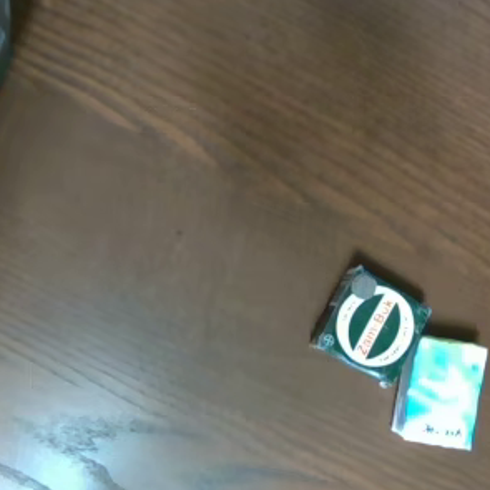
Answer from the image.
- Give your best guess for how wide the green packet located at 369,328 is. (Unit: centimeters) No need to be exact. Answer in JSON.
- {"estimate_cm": 7}
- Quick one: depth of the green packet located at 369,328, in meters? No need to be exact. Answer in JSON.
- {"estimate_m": 0.38}
